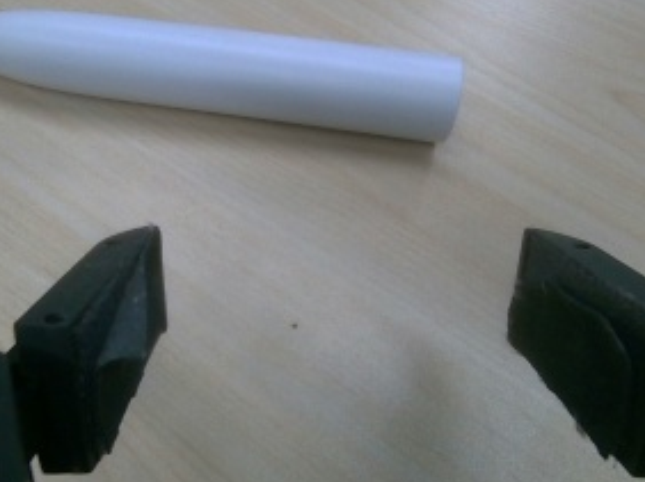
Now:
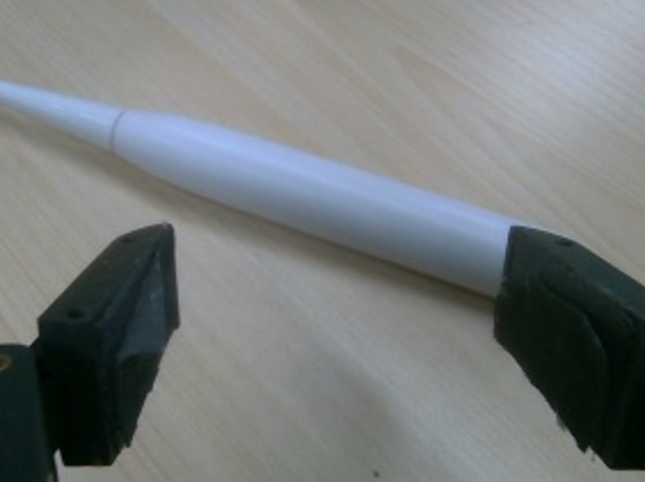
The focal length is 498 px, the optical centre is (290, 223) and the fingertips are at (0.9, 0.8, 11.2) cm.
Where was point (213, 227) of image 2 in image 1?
[96, 124]
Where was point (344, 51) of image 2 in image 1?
out of view
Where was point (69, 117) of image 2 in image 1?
out of view
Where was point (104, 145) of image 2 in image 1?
out of view
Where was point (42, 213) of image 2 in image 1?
out of view
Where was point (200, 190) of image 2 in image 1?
[74, 88]
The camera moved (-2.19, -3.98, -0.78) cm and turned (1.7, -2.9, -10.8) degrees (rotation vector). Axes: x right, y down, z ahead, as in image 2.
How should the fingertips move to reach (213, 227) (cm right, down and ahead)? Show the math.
In image 1: (96, 124)
Lens distortion: small
Without the rotation = (96, 124) rotated by (-1.7, 2.9, 10.8) degrees = (145, 109)
Disparity in y = 109 - 227 = -118 px
Pixels from centre = 109 - 223 = -114 px
Depth = (focal length × move down - pixels from centre × move ahead) / disparity = (498 × (-3.98) - (-114) × (-0.78)) / (-118) = (-1982.04 - 88.92) / (-118) = -2070.96 / (-118) = 17.6 cm
Right of the camera = (x - centre x) × depth / focal length = (213 - 290) × 17.6 / 498 = -2.7 cm
Down from the camera = (y - centre y) × depth / focal length = (227 - 223) × 17.6 / 498 = 0.1 cm
From the fingertips = (right, down, depth) - fingertips = (-2.7, 0.1, 17.6) - (0.9, 0.8, 11.2) = (-3.6, -0.7, 6.4) cm
Between the fingers? no
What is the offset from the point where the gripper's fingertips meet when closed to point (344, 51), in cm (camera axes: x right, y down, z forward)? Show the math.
In image 1: out of view, so can't triangulate
Depth ≈ 21.8 cm
Right of the camera = (x - centre x) × depth / focal length = (344 - 290) × 21.8 / 498 = 2.4 cm
Down from the camera = (y - centre y) × depth / focal length = (51 - 223) × 21.8 / 498 = -7.5 cm
From the fingertips = (right, down, depth) - fingertips = (2.4, -7.5, 21.8) - (0.9, 0.8, 11.2) = (1.5, -8.3, 10.6) cm
Between the fingers? no
